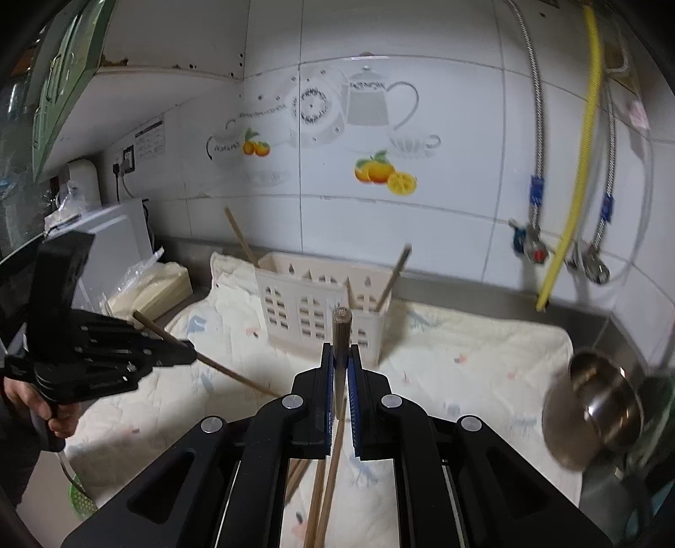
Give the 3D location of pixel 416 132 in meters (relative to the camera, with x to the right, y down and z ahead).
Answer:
(0.118, -0.228, 0.324)

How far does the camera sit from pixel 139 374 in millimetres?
140

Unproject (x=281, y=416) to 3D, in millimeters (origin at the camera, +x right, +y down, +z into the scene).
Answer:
(-17, 39, 70)

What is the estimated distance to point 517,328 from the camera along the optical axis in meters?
0.362

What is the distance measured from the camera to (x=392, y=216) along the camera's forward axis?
0.400 meters

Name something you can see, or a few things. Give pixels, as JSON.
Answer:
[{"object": "steel pot", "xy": [599, 396]}]

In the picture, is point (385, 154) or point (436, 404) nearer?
point (436, 404)

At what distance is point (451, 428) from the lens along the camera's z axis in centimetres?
6.8

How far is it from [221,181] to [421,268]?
43.7 cm

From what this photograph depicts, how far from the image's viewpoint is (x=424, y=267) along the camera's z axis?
419mm

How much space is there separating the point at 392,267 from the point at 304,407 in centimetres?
38.7

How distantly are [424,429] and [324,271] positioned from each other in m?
0.332

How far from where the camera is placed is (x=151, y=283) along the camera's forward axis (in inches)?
19.39

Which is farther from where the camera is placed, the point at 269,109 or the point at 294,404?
the point at 269,109

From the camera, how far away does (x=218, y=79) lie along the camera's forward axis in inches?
12.40

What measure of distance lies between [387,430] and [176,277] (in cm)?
61.1

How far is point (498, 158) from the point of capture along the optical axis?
0.962ft
